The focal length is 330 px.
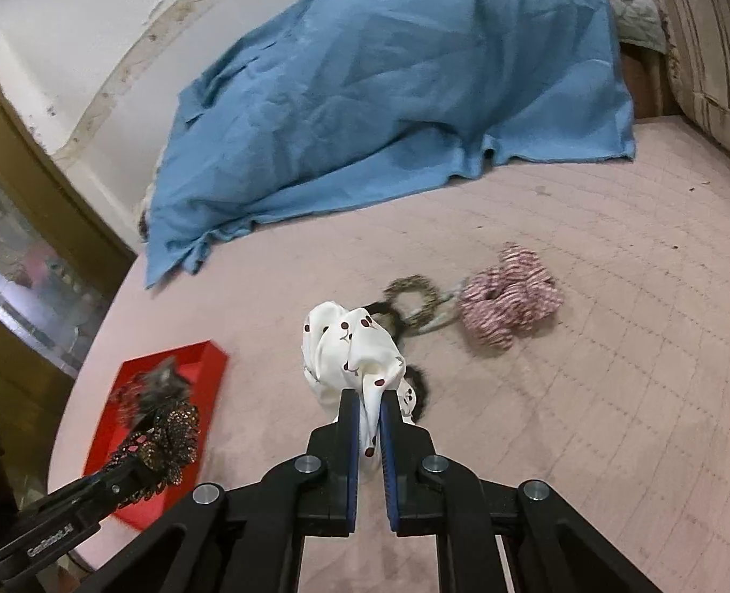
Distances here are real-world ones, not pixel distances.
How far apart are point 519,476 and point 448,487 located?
149 mm

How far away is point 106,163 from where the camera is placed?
89.5 cm

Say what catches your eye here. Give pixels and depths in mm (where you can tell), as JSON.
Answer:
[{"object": "red-and-white checked fabric scrunchie", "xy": [509, 297], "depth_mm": 227}, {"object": "leopard-print hair band", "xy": [413, 297]}]

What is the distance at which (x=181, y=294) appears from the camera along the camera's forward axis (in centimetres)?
54.7

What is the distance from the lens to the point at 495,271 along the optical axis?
0.249 metres

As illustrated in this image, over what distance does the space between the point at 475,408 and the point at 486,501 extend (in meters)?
0.166

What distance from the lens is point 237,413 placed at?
0.308 m

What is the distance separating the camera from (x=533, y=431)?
0.616ft

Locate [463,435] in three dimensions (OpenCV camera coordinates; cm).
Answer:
(7.0, 9.8, 21.0)

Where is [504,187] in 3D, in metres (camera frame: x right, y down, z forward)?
(0.168, -0.134, 0.358)

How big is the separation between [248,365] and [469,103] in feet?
1.449

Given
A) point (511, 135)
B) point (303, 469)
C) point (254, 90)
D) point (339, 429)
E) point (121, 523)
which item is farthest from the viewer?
point (254, 90)

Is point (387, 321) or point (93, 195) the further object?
point (93, 195)

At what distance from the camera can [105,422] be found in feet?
1.166

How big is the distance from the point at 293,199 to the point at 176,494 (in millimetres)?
464

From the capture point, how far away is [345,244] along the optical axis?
16.30 inches

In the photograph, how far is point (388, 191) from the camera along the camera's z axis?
1.481ft
